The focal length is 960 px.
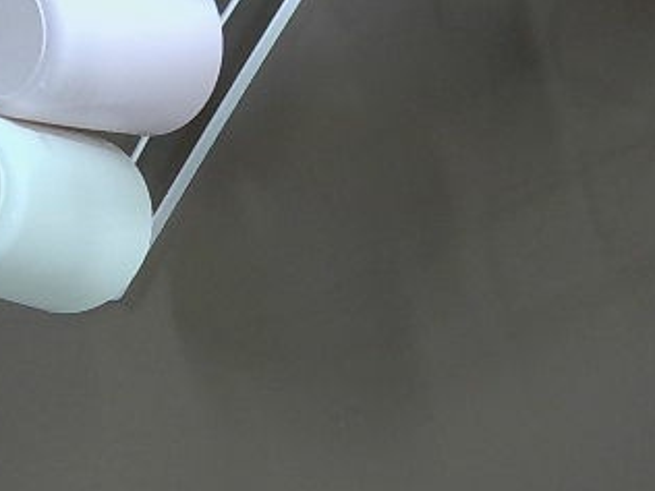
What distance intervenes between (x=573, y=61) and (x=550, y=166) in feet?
0.163

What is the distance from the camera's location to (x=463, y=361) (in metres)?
0.441

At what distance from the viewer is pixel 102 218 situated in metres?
0.359

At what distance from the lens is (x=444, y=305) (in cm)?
44.5

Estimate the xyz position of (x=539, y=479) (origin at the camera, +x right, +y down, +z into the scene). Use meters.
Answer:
(0.095, 0.105, 0.430)

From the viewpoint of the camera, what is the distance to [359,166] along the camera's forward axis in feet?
1.507

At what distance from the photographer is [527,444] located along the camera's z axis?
43.2cm

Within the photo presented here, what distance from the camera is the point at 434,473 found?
1.444 ft

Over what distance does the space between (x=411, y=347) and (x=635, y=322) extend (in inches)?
3.96

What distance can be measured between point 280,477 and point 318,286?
92mm

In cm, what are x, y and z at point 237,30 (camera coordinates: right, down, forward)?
(-4.4, -10.6, 47.5)

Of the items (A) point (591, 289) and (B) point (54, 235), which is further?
(A) point (591, 289)

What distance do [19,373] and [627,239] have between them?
0.992 ft

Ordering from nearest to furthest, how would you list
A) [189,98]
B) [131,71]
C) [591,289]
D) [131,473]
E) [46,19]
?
[46,19] → [131,71] → [189,98] → [591,289] → [131,473]

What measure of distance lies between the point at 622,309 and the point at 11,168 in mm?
266

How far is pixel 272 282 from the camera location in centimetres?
46.4

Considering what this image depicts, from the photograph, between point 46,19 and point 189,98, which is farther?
point 189,98

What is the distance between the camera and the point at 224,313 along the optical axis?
1.534 ft

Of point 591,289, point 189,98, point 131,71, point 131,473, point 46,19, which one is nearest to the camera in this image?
point 46,19

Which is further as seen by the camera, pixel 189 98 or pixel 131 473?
pixel 131 473

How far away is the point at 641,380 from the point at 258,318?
0.586ft

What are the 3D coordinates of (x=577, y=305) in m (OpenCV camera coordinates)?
(0.112, 0.027, 0.433)

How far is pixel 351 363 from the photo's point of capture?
0.452 meters
